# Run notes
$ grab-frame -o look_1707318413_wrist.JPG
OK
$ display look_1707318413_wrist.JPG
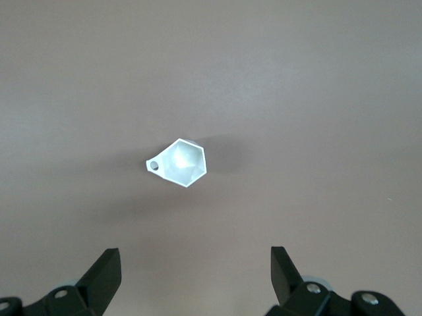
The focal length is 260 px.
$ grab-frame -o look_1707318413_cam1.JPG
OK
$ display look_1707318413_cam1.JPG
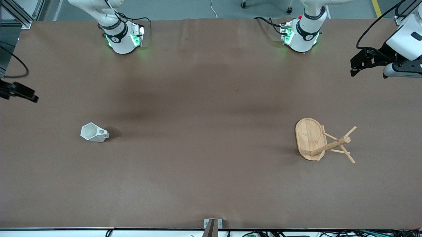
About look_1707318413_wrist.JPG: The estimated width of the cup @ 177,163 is 10cm.
